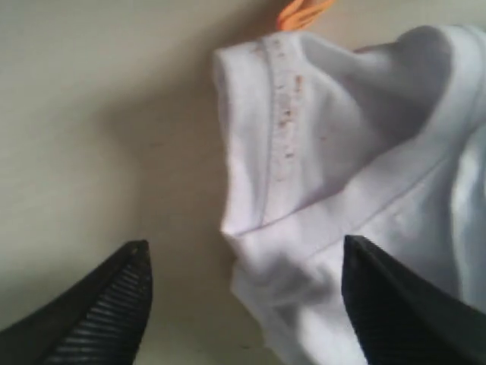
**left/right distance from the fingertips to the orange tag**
right: 0.023 metres

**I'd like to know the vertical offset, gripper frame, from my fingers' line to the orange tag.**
up: 0.076 metres

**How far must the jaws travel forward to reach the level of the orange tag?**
approx. 0.072 metres

